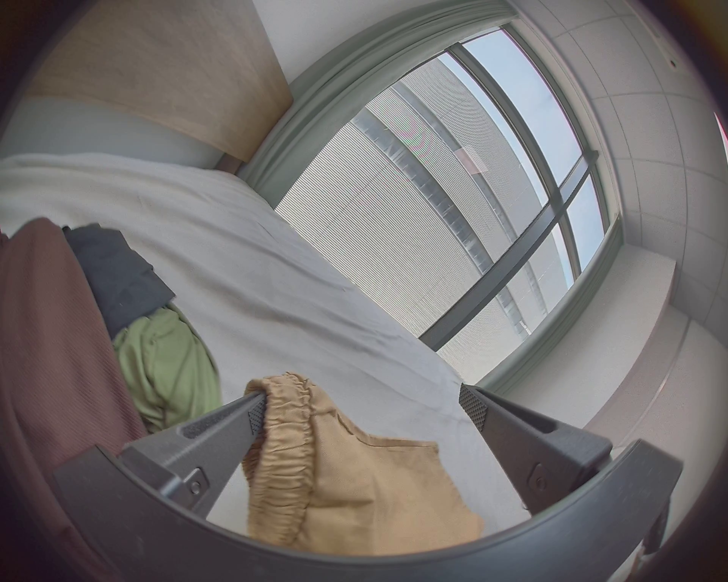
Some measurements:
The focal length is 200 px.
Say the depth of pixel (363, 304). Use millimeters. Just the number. 873
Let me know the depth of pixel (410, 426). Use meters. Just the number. 0.380
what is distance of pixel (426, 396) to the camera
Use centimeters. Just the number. 58.4
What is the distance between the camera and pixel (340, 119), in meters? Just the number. 0.740
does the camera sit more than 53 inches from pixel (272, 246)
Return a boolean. False
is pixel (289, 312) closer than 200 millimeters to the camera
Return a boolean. False
